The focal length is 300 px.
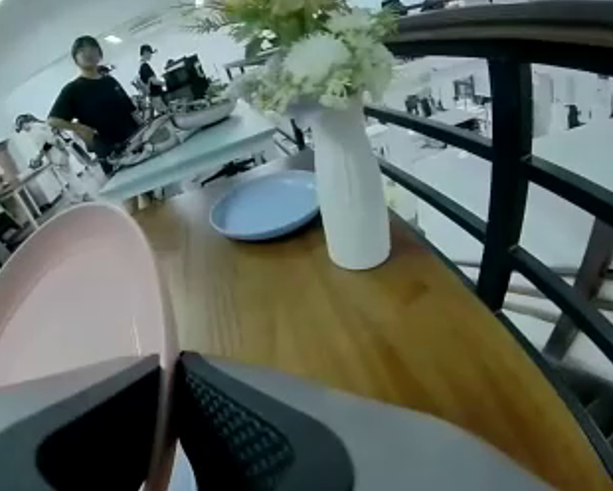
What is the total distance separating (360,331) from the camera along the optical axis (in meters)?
0.378

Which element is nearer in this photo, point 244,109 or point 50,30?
point 244,109

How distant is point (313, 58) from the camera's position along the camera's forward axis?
26.0cm

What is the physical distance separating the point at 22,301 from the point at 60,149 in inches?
165.17

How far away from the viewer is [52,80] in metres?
3.019

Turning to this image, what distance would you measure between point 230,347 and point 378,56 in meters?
0.376

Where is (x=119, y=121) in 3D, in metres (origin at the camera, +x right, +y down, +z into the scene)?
(-1.110, -0.779, 1.494)

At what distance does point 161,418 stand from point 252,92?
34.2 centimetres

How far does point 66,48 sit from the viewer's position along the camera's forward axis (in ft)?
9.294

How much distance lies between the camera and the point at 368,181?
38.5 centimetres

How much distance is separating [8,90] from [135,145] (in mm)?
4491

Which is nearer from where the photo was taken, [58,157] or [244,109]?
[244,109]

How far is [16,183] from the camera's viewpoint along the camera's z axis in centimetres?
271.7

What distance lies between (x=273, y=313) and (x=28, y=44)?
5.370 metres

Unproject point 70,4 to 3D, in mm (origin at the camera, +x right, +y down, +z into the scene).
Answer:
(-3012, -3492, 2494)

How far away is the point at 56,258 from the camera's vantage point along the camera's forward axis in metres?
0.157

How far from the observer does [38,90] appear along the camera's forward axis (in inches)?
118.22

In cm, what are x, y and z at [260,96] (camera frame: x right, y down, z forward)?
(-4.4, -17.0, 31.8)

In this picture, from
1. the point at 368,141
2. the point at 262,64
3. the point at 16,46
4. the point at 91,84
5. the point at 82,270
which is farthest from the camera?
the point at 16,46

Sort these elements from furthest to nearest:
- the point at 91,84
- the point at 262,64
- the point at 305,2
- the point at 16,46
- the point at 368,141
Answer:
the point at 16,46 → the point at 91,84 → the point at 368,141 → the point at 262,64 → the point at 305,2

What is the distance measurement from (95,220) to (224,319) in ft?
0.988

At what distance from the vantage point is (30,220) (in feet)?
9.777

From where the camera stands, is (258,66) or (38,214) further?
(38,214)
